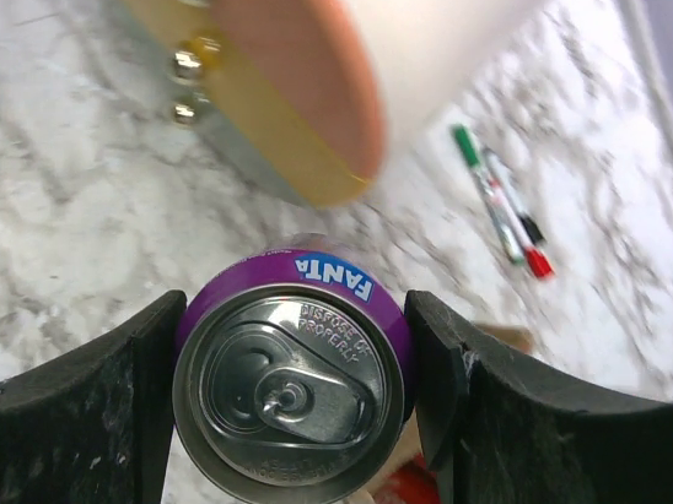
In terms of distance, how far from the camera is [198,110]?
1.064 ft

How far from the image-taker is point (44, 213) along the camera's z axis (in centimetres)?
34.7

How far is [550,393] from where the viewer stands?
0.240ft

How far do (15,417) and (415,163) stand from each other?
0.411 m

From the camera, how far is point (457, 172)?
45.3cm

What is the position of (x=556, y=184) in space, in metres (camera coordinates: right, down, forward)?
(0.220, -0.068, 0.486)

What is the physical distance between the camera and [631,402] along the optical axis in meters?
0.065

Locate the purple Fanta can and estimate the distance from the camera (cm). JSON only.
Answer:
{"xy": [292, 396], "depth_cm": 11.0}

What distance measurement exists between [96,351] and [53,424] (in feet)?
0.098

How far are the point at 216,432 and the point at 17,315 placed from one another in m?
0.305

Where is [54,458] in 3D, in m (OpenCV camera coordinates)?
(-0.039, 0.028, 0.065)

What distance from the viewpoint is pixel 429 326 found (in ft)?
0.375

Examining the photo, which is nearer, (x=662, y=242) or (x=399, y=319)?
(x=399, y=319)

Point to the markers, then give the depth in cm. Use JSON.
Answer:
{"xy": [497, 201], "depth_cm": 45.4}

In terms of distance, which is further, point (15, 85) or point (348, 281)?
point (15, 85)

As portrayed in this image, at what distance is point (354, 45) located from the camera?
6.73 inches

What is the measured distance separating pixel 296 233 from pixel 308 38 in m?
0.233

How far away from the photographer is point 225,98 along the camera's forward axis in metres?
0.276

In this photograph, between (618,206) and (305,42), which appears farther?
(618,206)
